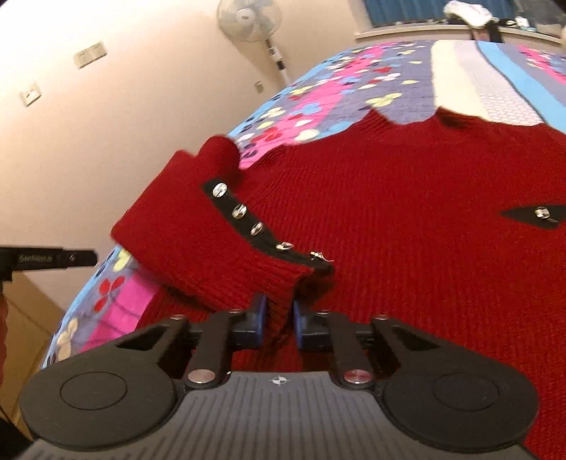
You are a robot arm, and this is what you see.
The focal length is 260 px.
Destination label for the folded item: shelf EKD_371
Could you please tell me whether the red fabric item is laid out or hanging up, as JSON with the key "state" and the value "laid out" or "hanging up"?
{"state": "laid out"}
Between the red knit sweater at x=406, y=212 and the spot at x=282, y=42, how much farther out is the latter? I need it in centimeters. Leave out the unit.
139
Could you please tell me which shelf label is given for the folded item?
Shelf EKD_371
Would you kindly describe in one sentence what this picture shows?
A red garment with dark, snap-studded strips lies on a colourful patterned cloth, with a black gripper in the foreground and a pale wall behind.
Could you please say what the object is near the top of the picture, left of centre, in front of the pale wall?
It is a white fan on a stand.
